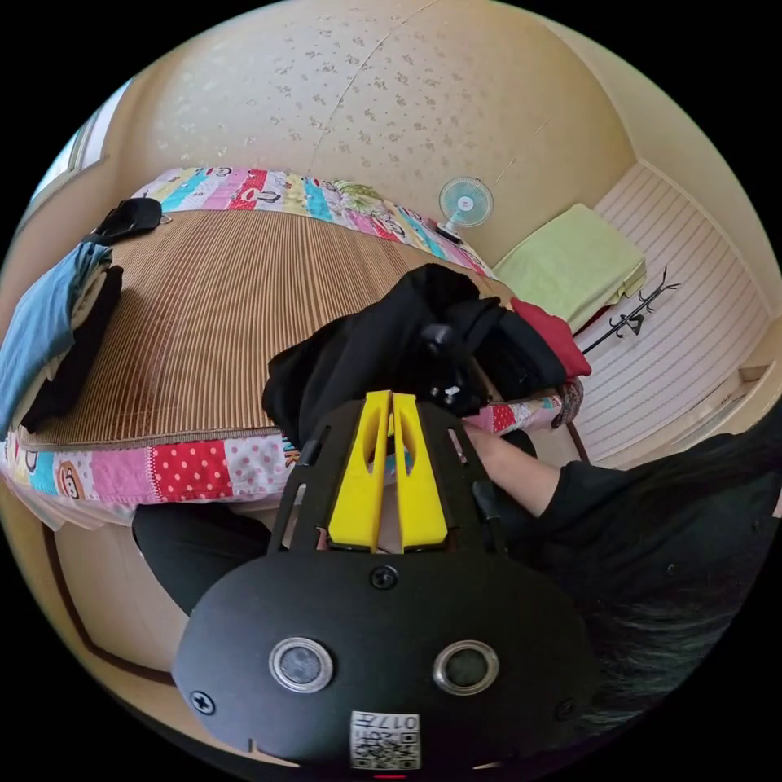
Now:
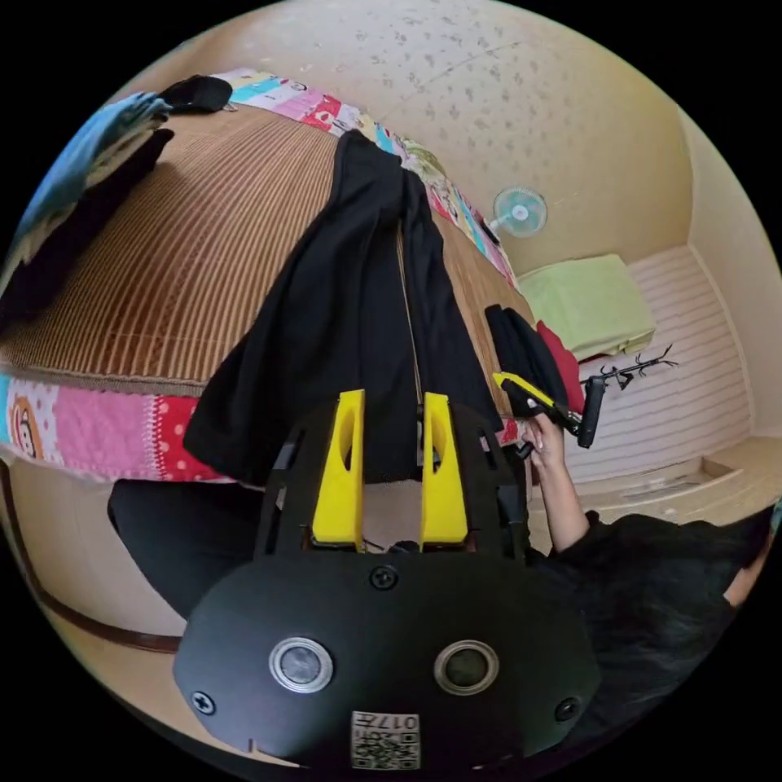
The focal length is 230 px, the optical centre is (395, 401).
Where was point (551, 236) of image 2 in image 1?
[509, 213]
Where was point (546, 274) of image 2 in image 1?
[521, 252]
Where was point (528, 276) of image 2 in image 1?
[506, 260]
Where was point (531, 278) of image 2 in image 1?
[510, 261]
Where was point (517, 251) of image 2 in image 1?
[483, 240]
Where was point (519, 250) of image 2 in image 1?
[484, 239]
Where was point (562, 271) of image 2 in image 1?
[535, 242]
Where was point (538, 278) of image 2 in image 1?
[516, 259]
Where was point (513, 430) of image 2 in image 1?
[507, 415]
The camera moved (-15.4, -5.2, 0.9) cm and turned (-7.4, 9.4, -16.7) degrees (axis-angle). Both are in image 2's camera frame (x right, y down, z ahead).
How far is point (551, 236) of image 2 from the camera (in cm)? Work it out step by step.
In image 1: (509, 213)
Lens distortion: too large to triangulate
Estimated depth ≈ 145.4 cm
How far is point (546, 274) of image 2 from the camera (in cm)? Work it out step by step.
In image 1: (521, 252)
Lens distortion: too large to triangulate
Estimated depth ≈ 182.7 cm
